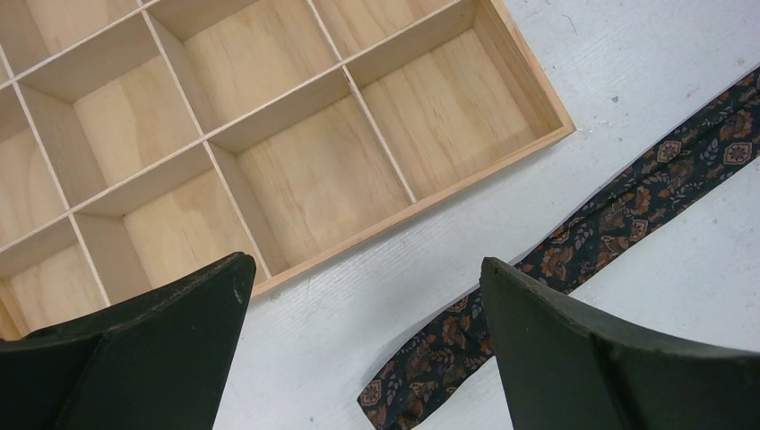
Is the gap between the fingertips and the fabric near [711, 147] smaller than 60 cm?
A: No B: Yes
B
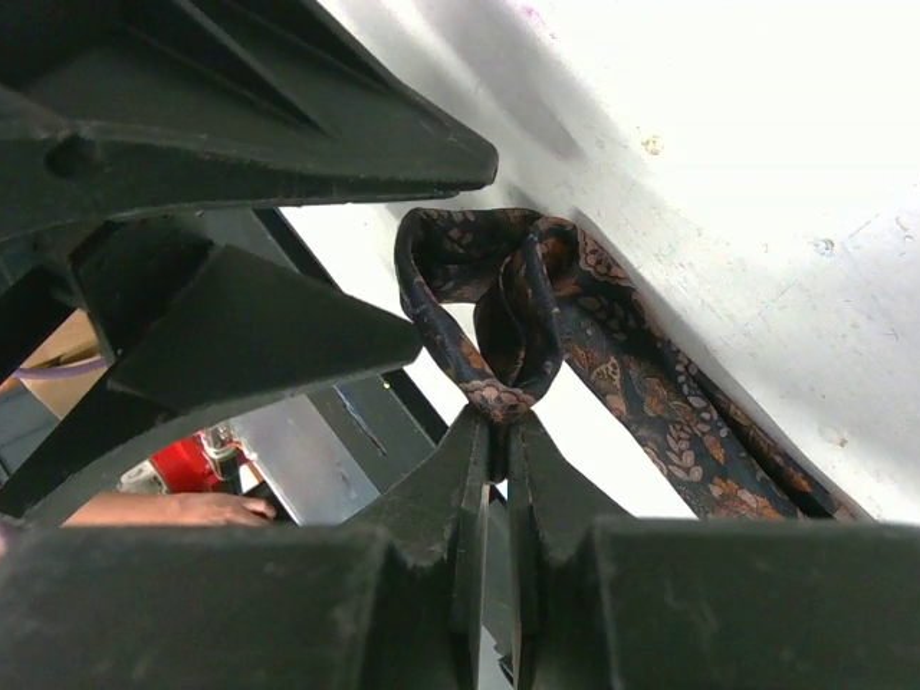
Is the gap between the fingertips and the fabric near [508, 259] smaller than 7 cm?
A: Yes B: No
A
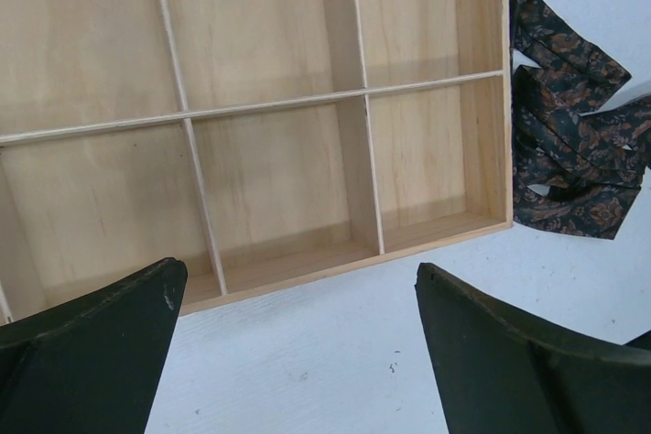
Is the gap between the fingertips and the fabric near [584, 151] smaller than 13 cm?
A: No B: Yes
A
